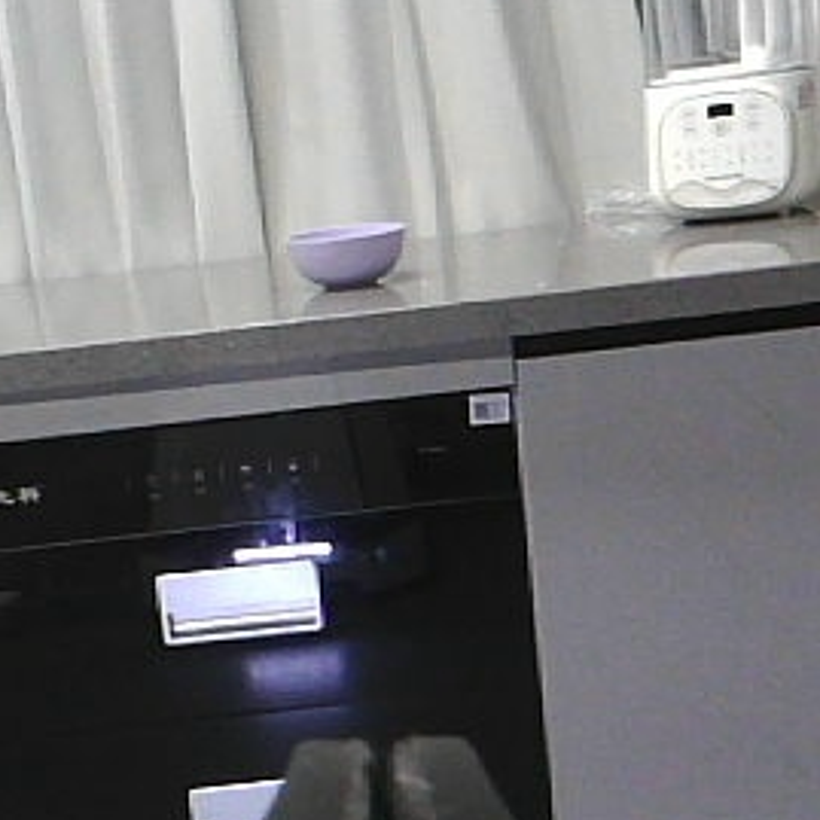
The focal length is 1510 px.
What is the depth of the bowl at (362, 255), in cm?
159.5
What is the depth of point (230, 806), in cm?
159.6
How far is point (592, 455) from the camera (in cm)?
142.9
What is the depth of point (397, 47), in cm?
202.0
